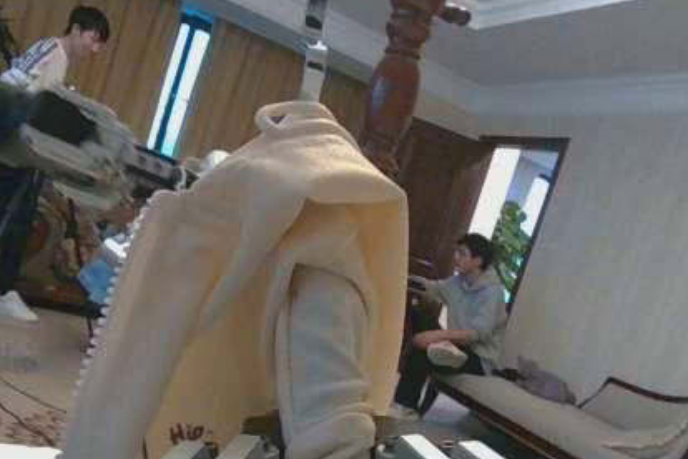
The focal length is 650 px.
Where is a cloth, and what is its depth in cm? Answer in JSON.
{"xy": [476, 301], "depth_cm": 397.4}
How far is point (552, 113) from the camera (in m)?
4.795
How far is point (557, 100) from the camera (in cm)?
479.0
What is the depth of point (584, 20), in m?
3.536
